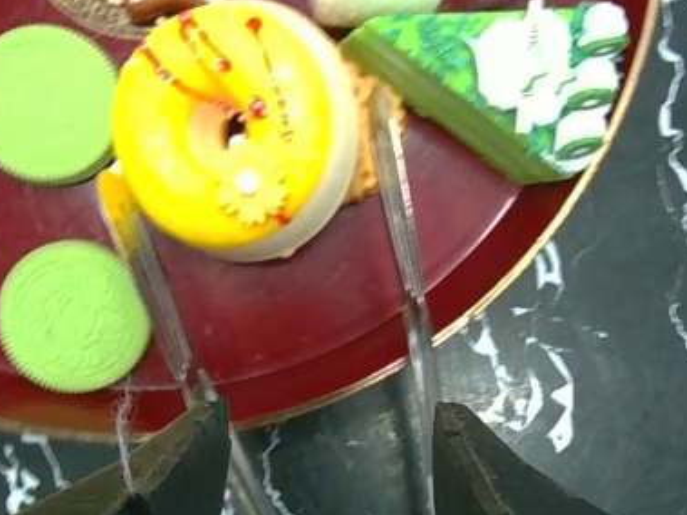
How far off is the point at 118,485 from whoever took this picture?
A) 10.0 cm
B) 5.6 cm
A) 10.0 cm
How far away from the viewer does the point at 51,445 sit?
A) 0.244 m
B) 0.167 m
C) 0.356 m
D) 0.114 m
A) 0.244 m
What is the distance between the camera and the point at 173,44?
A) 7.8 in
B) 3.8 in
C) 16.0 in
A) 7.8 in
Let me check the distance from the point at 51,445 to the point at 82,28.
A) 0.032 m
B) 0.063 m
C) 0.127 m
C) 0.127 m
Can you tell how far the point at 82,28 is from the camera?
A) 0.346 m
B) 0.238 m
B) 0.238 m
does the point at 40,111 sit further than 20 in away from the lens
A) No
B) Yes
A) No
